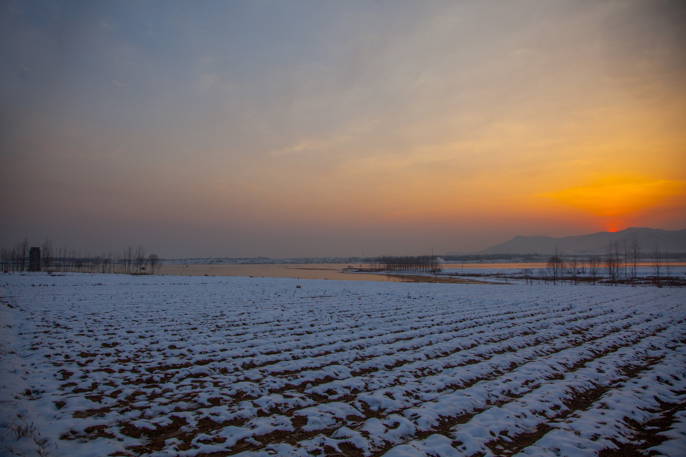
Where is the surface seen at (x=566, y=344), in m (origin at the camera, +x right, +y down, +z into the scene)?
(7.93, 4.11, 10.92)

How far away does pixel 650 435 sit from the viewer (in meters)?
5.32

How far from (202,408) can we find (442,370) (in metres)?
5.85

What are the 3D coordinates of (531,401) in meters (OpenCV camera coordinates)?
(3.94, 3.62, 6.45)

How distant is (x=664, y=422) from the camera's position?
571 cm

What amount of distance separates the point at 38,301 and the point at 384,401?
21.6m

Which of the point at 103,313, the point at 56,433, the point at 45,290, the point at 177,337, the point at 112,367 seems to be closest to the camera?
the point at 56,433

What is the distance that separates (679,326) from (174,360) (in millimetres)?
20373

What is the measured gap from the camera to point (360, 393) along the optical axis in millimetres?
6859

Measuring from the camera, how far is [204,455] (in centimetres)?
446

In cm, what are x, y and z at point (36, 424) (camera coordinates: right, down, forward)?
(-490, 314, 493)

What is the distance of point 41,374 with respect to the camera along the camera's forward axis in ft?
23.4

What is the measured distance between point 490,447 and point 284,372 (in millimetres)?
4893

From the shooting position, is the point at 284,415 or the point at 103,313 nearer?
the point at 284,415

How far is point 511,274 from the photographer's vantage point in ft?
250

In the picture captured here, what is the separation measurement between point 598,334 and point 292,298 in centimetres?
1661

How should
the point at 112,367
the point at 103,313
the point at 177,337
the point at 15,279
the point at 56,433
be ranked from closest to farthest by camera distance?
the point at 56,433, the point at 112,367, the point at 177,337, the point at 103,313, the point at 15,279

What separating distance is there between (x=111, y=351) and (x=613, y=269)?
317ft

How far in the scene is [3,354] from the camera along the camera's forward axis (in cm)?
816

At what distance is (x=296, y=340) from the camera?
10703 millimetres

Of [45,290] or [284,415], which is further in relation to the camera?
[45,290]

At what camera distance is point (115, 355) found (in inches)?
348
